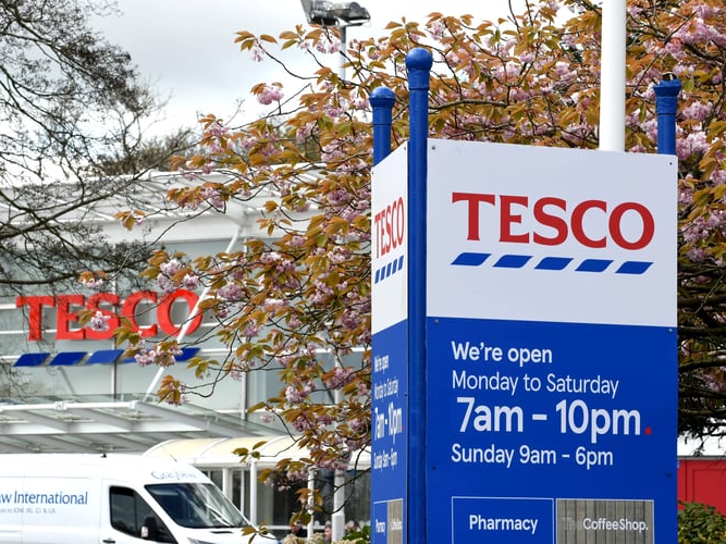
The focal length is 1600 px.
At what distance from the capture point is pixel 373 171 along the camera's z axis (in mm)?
6152

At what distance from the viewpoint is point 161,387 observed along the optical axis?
11.9 metres

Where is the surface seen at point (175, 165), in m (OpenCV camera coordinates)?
(-1.50, -0.85, 12.78)

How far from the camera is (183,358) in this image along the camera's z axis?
37516 mm

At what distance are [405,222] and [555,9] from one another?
8.15 m

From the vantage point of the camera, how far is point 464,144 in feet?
18.8

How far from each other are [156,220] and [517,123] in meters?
24.9

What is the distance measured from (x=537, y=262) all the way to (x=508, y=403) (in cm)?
52

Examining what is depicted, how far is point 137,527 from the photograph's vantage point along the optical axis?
2218 centimetres

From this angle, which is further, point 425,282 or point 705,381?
point 705,381

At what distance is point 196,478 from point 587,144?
44.5ft

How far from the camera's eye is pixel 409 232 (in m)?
5.61

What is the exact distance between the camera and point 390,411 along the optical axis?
5.80 m

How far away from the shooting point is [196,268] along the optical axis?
12075 mm

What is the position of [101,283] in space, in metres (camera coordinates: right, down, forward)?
(-2.39, 0.10, 14.63)

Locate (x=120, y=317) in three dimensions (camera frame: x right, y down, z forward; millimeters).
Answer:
(-1834, 341, 12093)

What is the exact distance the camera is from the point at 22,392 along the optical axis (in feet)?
60.3

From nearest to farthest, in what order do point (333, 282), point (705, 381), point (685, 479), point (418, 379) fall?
1. point (418, 379)
2. point (333, 282)
3. point (705, 381)
4. point (685, 479)

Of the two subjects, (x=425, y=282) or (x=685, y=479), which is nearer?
(x=425, y=282)

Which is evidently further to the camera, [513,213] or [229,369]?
[229,369]

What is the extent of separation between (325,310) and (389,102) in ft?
16.8

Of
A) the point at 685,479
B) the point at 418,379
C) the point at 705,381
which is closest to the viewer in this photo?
the point at 418,379

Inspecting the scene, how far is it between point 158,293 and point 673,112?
32212 mm
